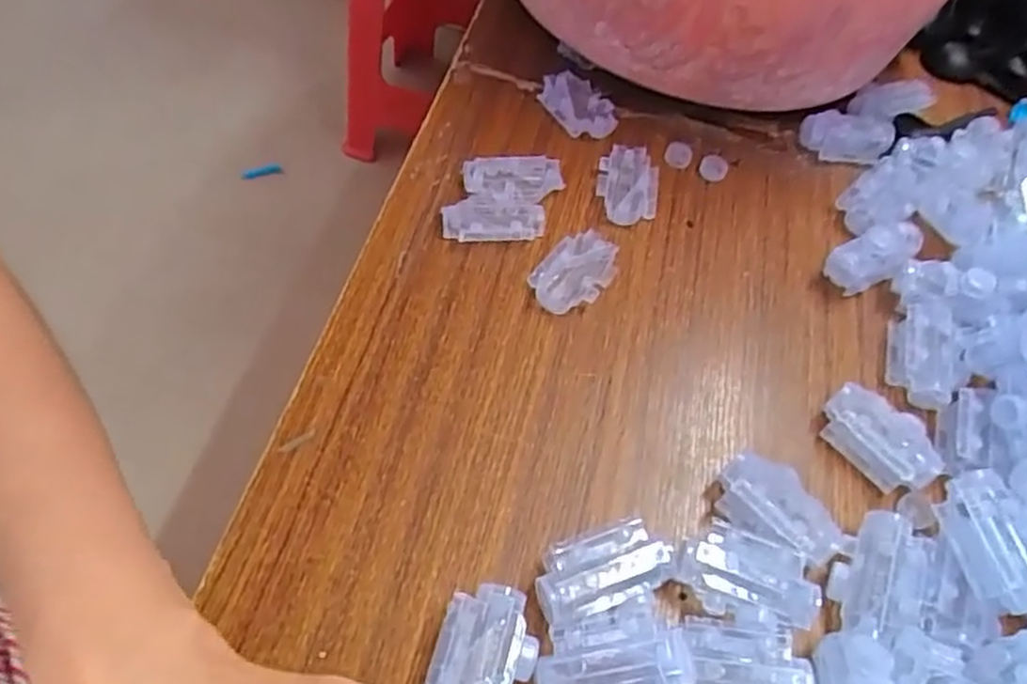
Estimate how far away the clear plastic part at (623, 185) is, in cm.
52.8
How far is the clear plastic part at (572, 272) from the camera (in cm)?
47.9
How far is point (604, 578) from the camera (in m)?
0.345
